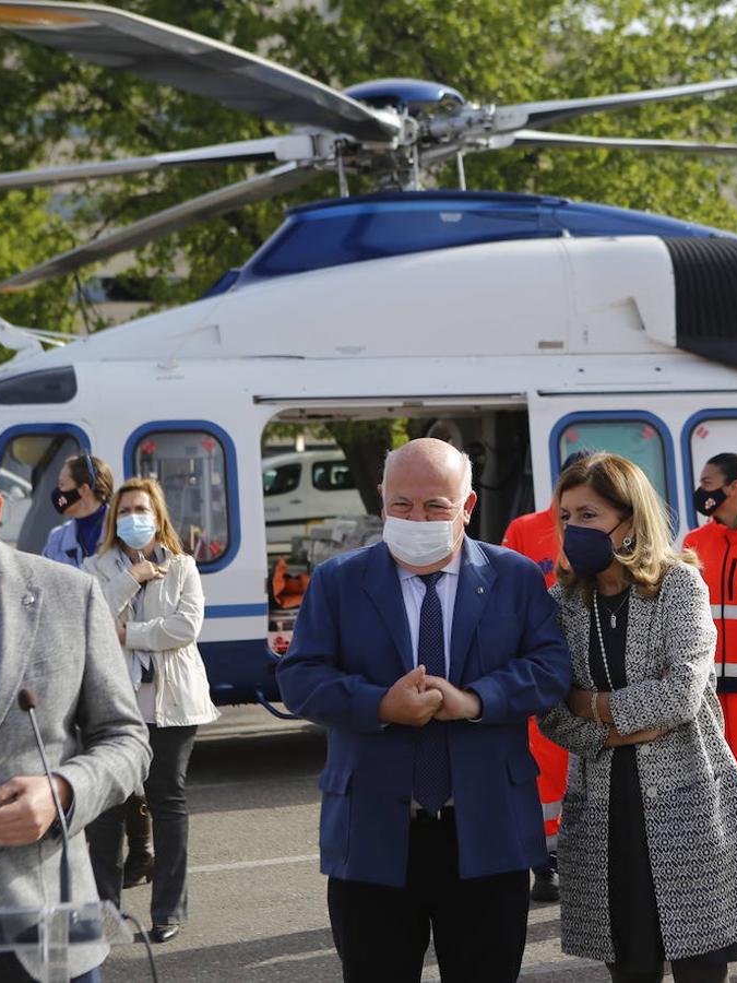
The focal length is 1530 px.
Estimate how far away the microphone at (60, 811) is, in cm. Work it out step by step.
Opposite edges: (26, 689), (71, 901)
True size parallel to the image plane: about 40.1 cm
Size in pixels = sqrt((71 - 26)^2 + (901 - 689)^2) = 217 px
Depth = focal length * true size / size in pixels = 1530 * 40.1 / 217 = 282.7 cm
